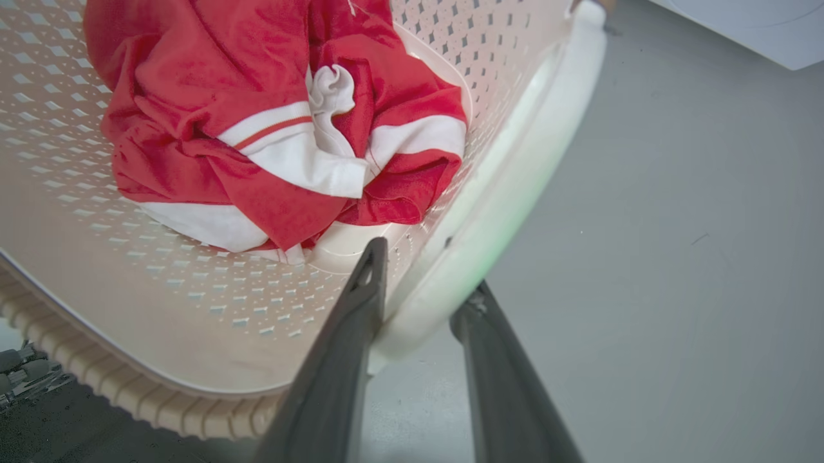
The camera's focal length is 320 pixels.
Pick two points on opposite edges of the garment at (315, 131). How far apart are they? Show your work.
Real span ≈ 24.7 cm
Endpoints: (103, 131), (465, 131)
Span in pixels = 465 - 103 = 362 px
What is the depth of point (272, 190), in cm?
20.4
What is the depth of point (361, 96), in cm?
22.7
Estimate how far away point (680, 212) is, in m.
0.25
